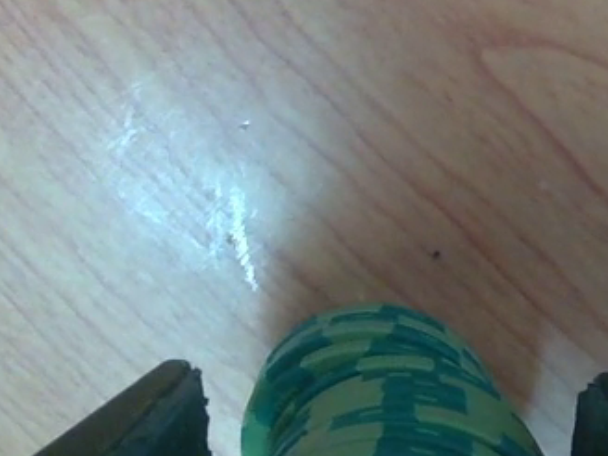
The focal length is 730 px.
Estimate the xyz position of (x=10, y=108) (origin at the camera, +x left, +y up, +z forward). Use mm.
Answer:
(46, 19, 120)

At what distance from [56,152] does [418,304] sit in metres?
0.06

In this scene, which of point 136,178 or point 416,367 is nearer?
point 416,367

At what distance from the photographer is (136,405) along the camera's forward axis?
79 millimetres

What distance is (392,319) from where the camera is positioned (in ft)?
0.36

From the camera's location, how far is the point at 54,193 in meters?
0.12

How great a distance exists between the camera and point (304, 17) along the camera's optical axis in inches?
4.15

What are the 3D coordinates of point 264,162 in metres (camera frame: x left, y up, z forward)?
(0.006, 0.010, 0.113)

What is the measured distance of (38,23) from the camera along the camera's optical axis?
0.12 m

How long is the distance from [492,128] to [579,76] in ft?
0.05

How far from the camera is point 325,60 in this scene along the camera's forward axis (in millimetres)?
106

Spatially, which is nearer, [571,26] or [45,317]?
[571,26]

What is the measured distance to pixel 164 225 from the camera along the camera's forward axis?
11.9 cm

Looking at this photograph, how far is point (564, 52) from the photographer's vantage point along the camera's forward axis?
9.8 cm

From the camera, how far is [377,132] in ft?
0.35

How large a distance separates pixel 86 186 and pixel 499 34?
69mm

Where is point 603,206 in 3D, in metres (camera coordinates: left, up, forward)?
(-0.044, 0.003, 0.103)

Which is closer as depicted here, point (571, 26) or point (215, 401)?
point (571, 26)

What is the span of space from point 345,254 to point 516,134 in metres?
0.03

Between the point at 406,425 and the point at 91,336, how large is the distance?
2.53 inches
